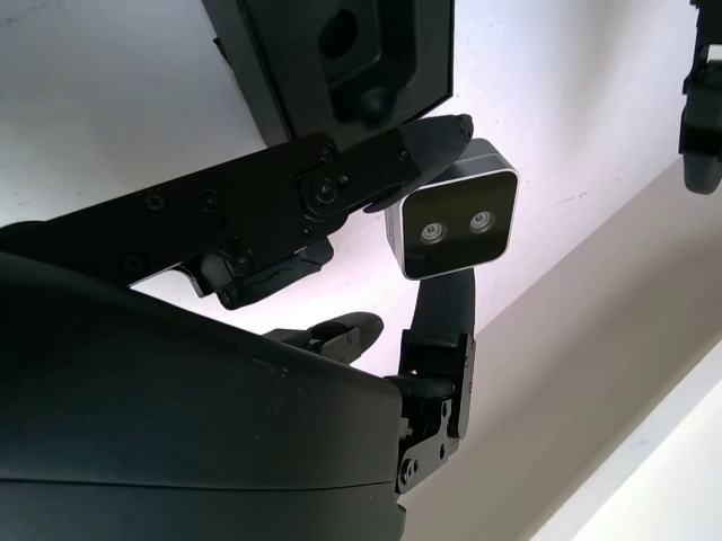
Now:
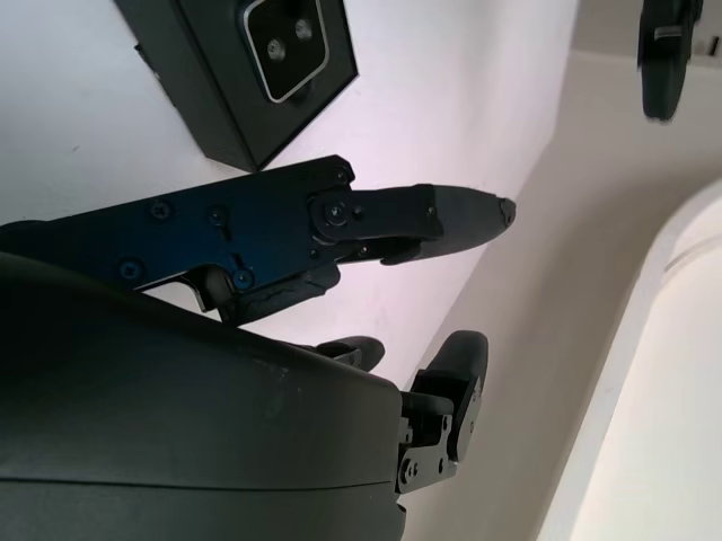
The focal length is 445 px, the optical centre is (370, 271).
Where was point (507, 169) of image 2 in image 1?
[611, 182]
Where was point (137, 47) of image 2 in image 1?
[215, 40]
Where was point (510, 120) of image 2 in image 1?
[633, 132]
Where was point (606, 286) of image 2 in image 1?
[682, 332]
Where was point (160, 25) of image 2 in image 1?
[237, 31]
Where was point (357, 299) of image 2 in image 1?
[404, 291]
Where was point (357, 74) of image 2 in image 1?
[450, 95]
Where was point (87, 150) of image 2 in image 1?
[148, 138]
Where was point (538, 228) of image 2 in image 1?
[628, 247]
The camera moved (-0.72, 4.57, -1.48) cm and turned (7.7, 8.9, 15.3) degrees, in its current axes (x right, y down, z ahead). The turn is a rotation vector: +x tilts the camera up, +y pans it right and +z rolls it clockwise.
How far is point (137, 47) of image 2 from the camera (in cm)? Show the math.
Same point in image 1: (215, 40)
Lens distortion: small
Corrected for the turn = (215, 40) rotated by (-7.7, -8.9, -15.3) degrees = (93, 154)
Parallax in y = 154 - 47 = 107 px
Pixels from centre = 154 - 271 = -117 px
Depth = (focal length * move down - pixels from centre * move ahead) / parallax = (445 * 4.57 - (-117) * (-1.48)) / 107 = (2033.65 - 173.16) / 107 = 1860.49 / 107 = 17.4 cm
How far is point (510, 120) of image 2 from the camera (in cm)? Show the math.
Same point in image 1: (633, 132)
Lens distortion: small
Corrected for the turn = (633, 132) rotated by (-7.7, -8.9, -15.3) degrees = (507, 153)
Parallax in y = 153 - 120 = 33 px
Pixels from centre = 153 - 271 = -118 px
Depth = (focal length * move down - pixels from centre * move ahead) / parallax = (445 * 4.57 - (-118) * (-1.48)) / 33 = (2033.65 - 174.64) / 33 = 1859.01 / 33 = 56.3 cm
